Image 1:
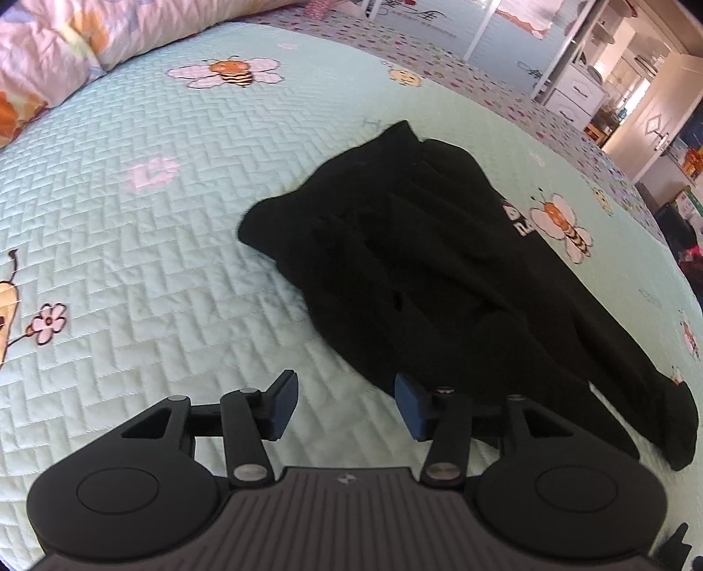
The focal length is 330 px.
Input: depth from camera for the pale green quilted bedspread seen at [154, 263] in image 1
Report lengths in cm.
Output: 20
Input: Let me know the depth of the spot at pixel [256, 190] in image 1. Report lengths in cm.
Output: 26
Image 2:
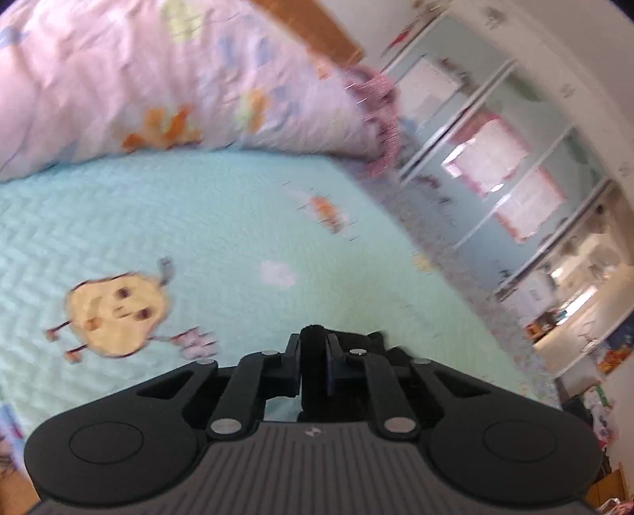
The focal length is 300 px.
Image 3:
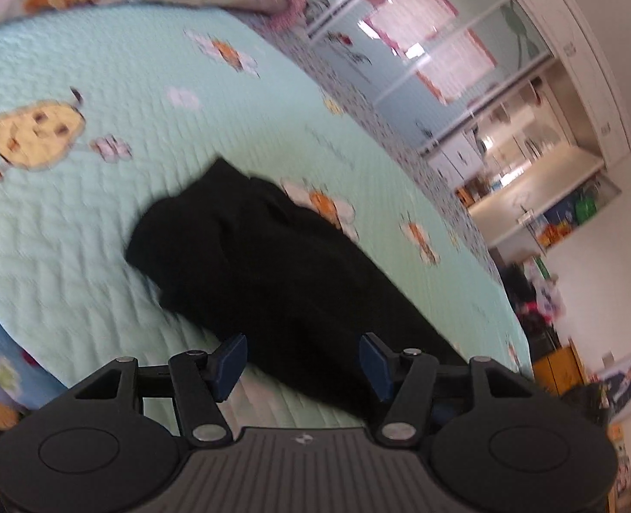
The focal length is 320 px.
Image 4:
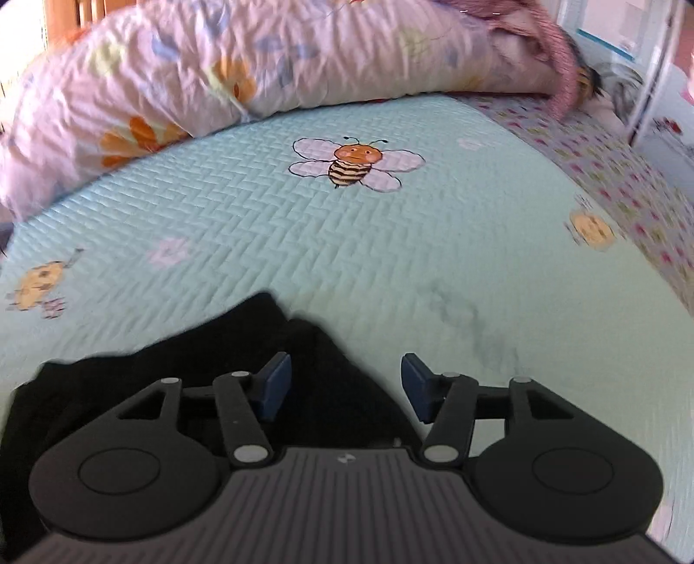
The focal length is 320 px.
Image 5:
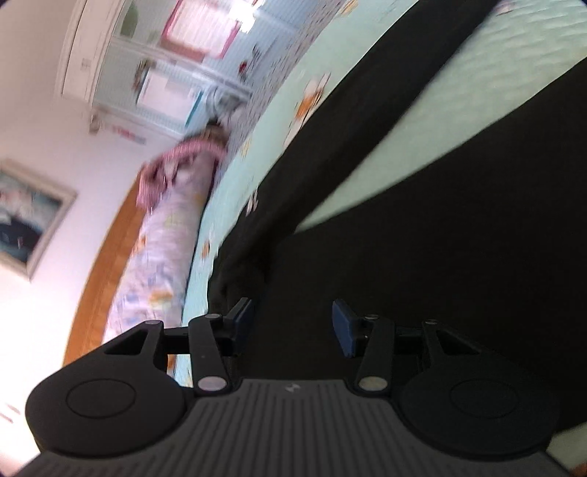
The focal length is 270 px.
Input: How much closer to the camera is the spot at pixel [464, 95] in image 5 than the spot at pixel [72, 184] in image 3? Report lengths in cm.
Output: 3
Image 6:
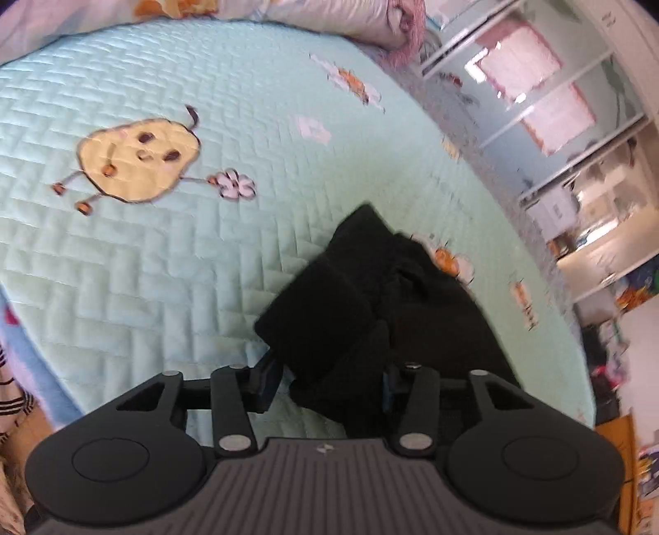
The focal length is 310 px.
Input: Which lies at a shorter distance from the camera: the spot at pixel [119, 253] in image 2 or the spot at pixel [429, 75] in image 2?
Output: spot at pixel [119, 253] in image 2
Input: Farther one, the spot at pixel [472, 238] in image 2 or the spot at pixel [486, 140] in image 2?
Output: spot at pixel [472, 238] in image 2
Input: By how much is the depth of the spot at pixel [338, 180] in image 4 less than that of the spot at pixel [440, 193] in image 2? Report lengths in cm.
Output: 175
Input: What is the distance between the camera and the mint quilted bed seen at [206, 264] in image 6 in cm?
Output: 17
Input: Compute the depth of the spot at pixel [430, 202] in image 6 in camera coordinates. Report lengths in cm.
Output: 43
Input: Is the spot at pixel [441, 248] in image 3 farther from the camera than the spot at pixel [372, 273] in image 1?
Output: Yep.
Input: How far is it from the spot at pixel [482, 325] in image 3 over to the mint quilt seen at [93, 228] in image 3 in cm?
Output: 81
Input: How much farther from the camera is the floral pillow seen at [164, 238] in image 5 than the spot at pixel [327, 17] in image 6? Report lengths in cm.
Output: 51
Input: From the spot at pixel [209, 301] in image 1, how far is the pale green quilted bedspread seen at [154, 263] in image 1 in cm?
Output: 5
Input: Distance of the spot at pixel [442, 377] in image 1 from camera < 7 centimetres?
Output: Nope.
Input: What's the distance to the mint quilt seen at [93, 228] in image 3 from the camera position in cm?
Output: 17
